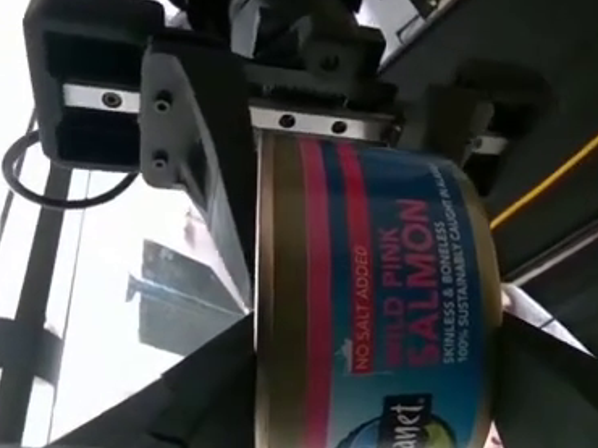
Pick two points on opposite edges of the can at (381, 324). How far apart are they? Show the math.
True span ≈ 4.3 cm
Edges: (257, 322), (498, 326)
Apparent span = sqrt((498 - 257)^2 + (326 - 322)^2) = 241 px
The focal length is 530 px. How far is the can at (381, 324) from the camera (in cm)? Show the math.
Distance = focal length * true span / apparent span = 530 * 4.3 / 241 = 9.5 cm
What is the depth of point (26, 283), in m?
1.201
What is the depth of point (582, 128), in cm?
168.7
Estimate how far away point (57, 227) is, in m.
1.345
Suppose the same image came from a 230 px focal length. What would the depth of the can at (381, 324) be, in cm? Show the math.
Distance = focal length * true span / apparent span = 230 * 4.3 / 241 = 4.1 cm
